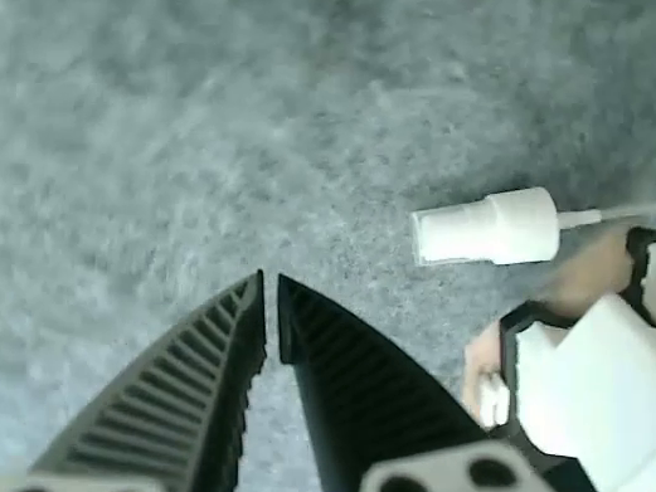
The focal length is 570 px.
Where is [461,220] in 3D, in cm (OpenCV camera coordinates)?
(4.3, -0.8, 18.2)

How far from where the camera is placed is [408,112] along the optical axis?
17.0 centimetres

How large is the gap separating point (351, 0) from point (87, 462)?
0.125m

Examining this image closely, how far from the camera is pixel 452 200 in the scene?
188 millimetres

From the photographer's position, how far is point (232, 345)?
0.111 meters

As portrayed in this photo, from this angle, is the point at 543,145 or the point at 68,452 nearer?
the point at 68,452

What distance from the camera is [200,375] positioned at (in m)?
0.102

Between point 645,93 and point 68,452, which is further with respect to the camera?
point 645,93

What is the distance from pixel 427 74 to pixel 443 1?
0.020 metres

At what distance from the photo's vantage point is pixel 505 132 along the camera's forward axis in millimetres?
176

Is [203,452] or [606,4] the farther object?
[606,4]

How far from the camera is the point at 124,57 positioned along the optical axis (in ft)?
0.498

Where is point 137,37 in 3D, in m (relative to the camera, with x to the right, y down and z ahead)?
(-0.050, -0.055, 0.150)

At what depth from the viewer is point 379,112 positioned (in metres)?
0.169

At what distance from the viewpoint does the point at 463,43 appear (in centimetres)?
15.9

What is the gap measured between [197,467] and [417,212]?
0.123 metres

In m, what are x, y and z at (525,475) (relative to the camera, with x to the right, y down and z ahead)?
(0.026, 0.030, 0.076)

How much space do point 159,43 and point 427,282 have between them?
0.387 feet

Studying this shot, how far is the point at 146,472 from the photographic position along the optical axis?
8.1 cm
